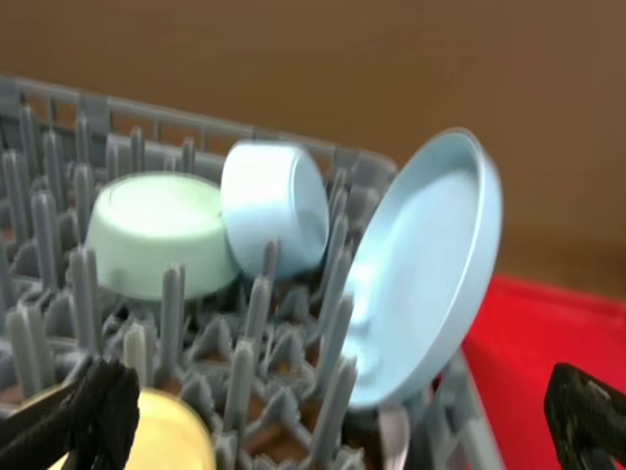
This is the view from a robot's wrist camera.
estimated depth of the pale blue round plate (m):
0.29
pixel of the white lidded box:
Not found.
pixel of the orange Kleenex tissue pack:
Not in frame.
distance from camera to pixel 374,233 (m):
0.36
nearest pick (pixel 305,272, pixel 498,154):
pixel 305,272
